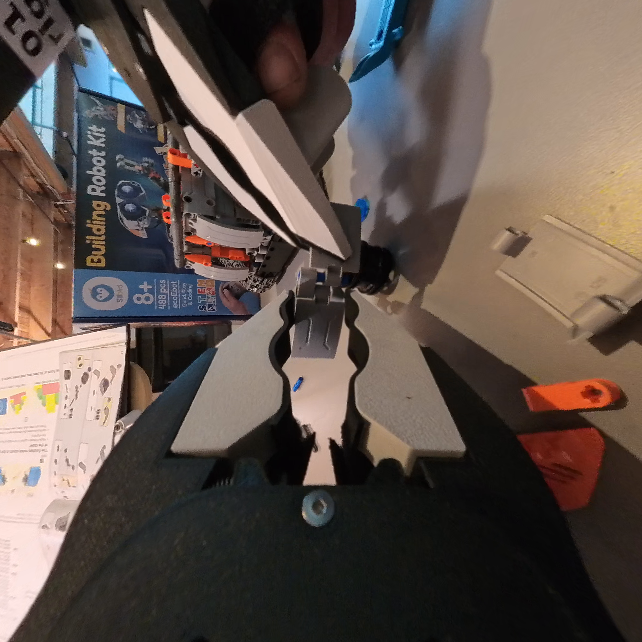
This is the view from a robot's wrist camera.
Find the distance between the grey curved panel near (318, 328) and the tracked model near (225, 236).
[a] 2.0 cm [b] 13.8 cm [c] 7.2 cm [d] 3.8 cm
[b] 13.8 cm
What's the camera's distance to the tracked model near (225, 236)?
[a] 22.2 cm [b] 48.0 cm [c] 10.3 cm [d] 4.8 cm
[a] 22.2 cm
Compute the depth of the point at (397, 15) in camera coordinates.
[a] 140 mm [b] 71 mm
[a] 140 mm
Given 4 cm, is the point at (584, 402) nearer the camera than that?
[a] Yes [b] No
[b] No
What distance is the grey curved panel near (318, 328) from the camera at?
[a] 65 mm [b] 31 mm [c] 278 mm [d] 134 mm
[d] 134 mm
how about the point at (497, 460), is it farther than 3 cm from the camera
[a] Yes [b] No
[a] Yes
